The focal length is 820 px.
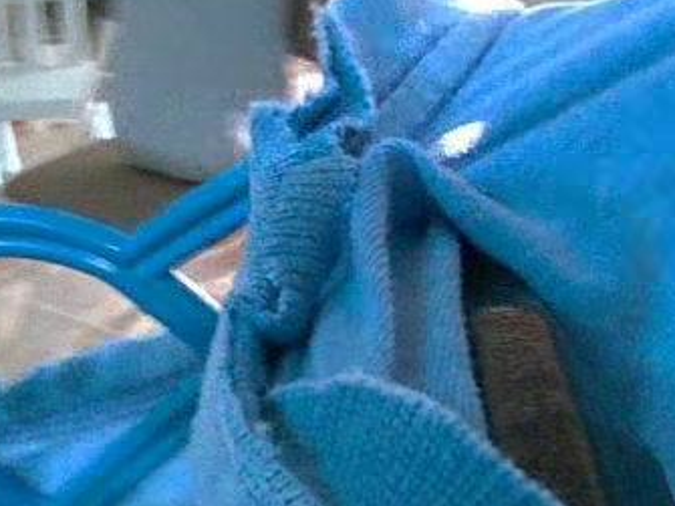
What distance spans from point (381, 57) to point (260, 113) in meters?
0.02

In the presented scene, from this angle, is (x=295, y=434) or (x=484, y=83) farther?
(x=484, y=83)

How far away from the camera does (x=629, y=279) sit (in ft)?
0.28

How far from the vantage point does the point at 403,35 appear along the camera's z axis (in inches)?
4.26

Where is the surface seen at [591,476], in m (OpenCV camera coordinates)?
(0.019, 0.017, 0.061)

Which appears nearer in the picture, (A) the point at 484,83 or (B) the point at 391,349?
(B) the point at 391,349

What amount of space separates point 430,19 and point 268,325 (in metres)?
0.05

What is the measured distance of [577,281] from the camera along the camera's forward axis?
8.1cm

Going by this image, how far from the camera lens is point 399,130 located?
0.318 feet

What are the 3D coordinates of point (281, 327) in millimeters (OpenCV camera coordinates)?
(-5, 7, 77)

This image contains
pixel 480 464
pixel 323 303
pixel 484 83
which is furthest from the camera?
pixel 484 83

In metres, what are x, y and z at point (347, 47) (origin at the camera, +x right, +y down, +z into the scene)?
(0.001, -0.026, 0.101)

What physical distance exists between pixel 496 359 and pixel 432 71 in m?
0.05

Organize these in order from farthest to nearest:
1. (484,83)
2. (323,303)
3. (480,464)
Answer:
(484,83), (323,303), (480,464)

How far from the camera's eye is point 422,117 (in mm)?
98

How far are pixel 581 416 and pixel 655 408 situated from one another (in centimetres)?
2.5

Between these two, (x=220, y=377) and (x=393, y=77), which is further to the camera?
(x=393, y=77)

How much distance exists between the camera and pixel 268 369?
7.5cm

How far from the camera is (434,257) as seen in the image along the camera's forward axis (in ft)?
0.26

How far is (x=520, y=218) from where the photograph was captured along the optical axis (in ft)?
0.27

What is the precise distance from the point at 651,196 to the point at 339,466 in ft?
0.15

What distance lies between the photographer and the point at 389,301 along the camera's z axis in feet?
0.24

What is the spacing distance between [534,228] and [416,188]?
0.01 metres
